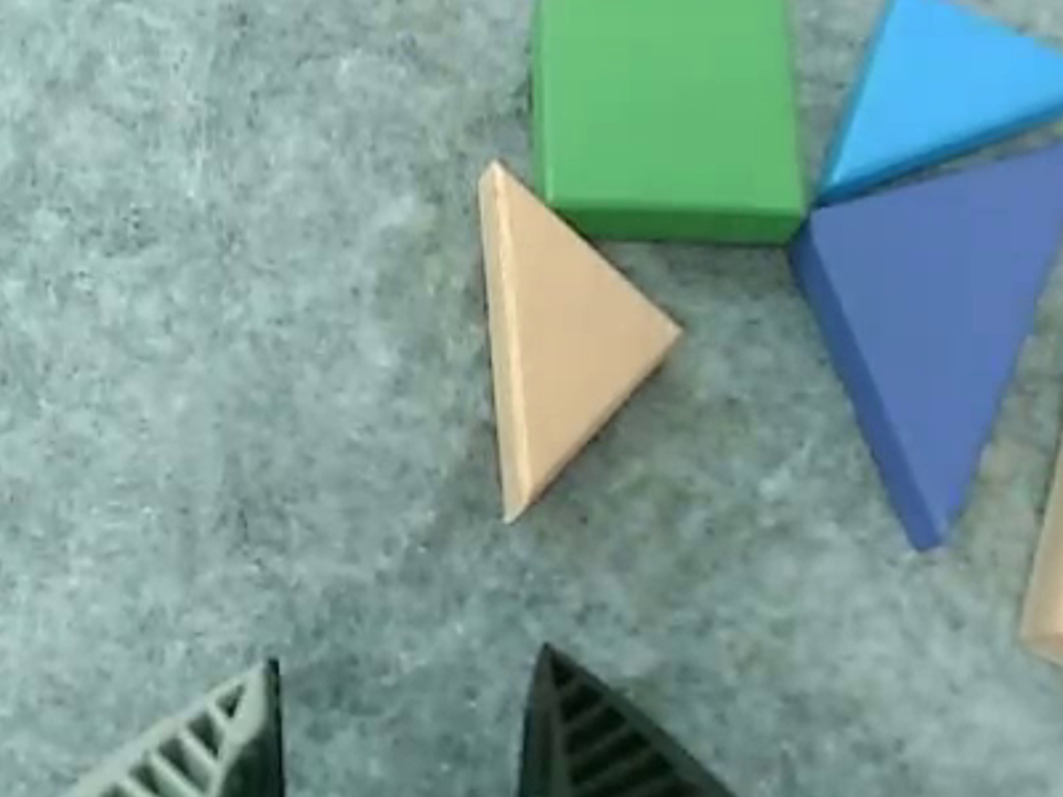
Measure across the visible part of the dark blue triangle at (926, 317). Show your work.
Actual size ≈ 3.1 cm
Endpoints: (795, 272), (1018, 349)
Size in pixels = √((1018 − 795)² + (349 − 272)²) = 236 px
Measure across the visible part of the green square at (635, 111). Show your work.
Actual size ≈ 3.5 cm
Endpoints: (536, 108), (797, 118)
Size in pixels = √((797 − 536)² + (118 − 108)²) = 261 px
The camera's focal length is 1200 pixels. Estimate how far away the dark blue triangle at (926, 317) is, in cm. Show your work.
Distance = focal length × actual size ÷ size in pixels = 1200 × 3.1 ÷ 236 = 15.8 cm
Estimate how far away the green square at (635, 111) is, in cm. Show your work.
Distance = focal length × actual size ÷ size in pixels = 1200 × 3.5 ÷ 261 = 16.1 cm
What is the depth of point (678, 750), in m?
0.114
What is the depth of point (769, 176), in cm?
16.0
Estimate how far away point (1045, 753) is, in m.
0.158
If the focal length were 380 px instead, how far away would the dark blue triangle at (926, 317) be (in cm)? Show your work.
Distance = focal length × actual size ÷ size in pixels = 380 × 3.1 ÷ 236 = 5.0 cm
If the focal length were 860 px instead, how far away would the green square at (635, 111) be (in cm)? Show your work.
Distance = focal length × actual size ÷ size in pixels = 860 × 3.5 ÷ 261 = 11.5 cm
